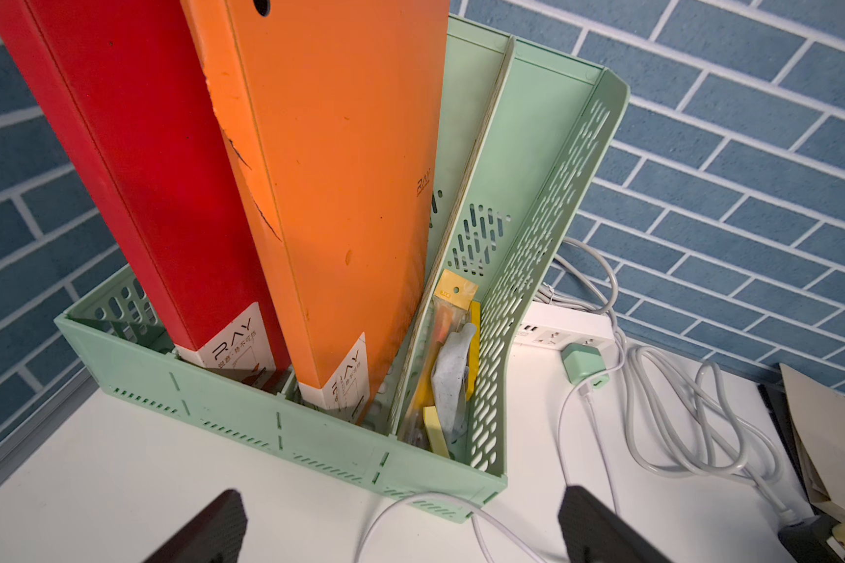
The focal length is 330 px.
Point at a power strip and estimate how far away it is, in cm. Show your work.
Position in the image: (555, 326)
Edges: (565, 347), (572, 309)
Span in pixels = √((572 − 565)² + (347 − 309)²) = 39 px
Actual span ≈ 4.8 cm
Distance from the camera = focal length × actual span ÷ span in pixels = 330 × 4.8 ÷ 39 = 40.6 cm
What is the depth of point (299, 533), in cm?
25.2
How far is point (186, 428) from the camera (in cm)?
28.3
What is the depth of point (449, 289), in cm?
43.5
